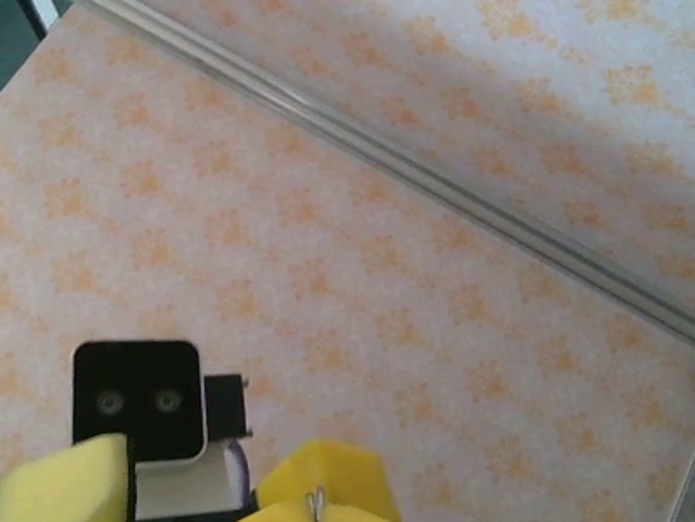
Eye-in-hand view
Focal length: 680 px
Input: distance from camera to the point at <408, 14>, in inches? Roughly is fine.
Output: 26
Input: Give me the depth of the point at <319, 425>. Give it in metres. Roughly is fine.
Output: 0.78
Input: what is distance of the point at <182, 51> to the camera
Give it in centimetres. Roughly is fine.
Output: 88
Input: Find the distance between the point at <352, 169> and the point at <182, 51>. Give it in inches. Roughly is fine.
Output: 11
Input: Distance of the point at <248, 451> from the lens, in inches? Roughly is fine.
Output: 30
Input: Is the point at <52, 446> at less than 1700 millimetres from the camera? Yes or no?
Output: yes
